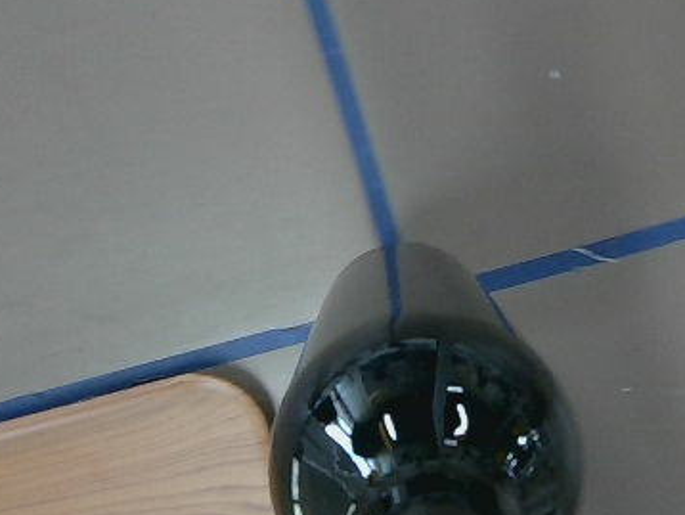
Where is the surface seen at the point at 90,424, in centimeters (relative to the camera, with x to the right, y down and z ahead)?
(-12.6, 8.4, 44.8)

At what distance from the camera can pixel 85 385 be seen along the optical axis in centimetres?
44.8

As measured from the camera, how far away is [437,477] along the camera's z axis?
169 mm

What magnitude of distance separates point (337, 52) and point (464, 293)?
0.666ft

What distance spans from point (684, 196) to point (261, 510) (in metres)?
0.254

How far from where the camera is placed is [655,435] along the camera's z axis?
41.8 centimetres

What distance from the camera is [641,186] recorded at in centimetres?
41.0

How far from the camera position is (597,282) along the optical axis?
1.364 feet

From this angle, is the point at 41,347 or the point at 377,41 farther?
the point at 41,347

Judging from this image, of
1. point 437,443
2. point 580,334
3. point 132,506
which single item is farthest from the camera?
point 132,506

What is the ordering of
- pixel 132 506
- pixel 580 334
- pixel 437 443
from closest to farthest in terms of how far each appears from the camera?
pixel 437 443
pixel 580 334
pixel 132 506

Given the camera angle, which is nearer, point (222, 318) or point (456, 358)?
point (456, 358)

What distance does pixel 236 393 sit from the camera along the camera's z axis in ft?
1.431

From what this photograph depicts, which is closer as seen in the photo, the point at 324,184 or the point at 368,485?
the point at 368,485

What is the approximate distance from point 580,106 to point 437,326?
0.242 metres

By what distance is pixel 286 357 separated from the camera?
1.428 ft

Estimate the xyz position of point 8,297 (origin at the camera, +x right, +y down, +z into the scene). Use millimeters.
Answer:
(-167, 20, 449)

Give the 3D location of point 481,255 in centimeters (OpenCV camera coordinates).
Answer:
(6.6, -0.1, 42.0)

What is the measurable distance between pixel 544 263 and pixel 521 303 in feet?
0.072

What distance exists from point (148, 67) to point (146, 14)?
25mm

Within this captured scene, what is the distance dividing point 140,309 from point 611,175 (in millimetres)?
236

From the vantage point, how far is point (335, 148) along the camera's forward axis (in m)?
0.426

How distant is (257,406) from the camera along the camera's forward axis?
43.6cm
